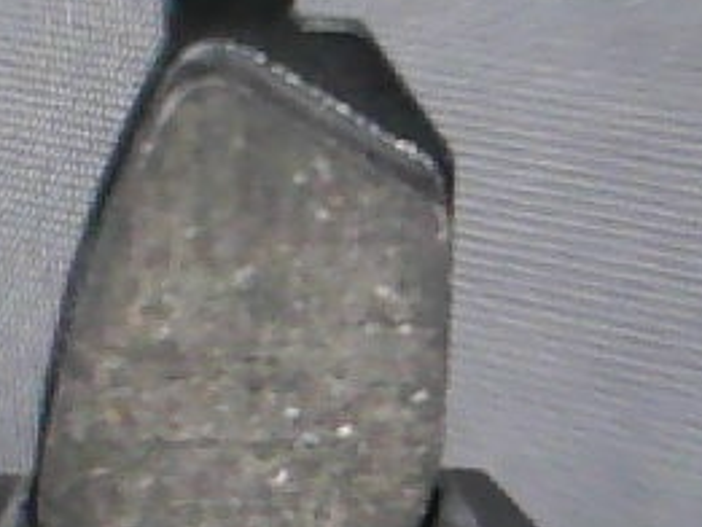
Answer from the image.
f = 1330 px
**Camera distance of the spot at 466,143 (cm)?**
25.0 cm.

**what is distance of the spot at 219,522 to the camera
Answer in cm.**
11.7 cm.

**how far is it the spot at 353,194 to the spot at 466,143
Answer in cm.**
13.7 cm.

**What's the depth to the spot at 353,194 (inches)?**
4.6 in.

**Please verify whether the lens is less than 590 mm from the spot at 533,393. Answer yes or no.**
Yes.

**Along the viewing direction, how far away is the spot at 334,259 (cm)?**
11.7 cm.

